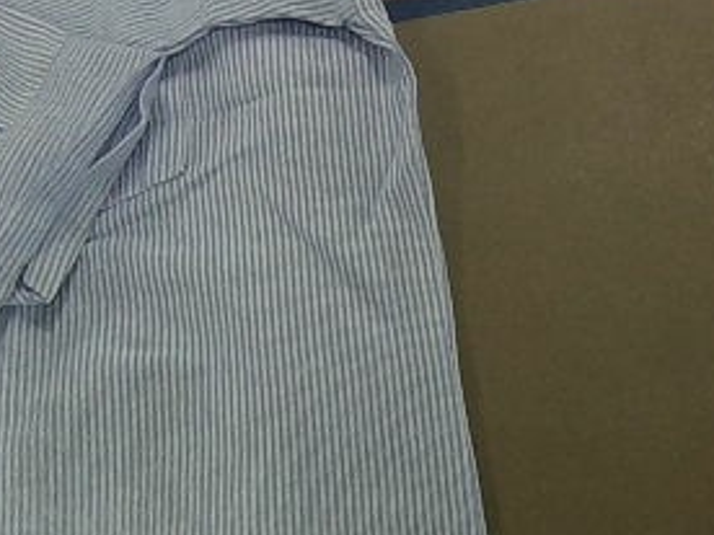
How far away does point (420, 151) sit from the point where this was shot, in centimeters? 39.2 cm
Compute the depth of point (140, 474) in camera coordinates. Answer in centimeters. 36.6 cm
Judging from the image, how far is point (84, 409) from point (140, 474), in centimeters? 2.7 cm
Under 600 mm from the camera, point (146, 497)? Yep
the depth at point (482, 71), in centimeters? 40.8 cm
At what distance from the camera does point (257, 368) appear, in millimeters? 370 mm
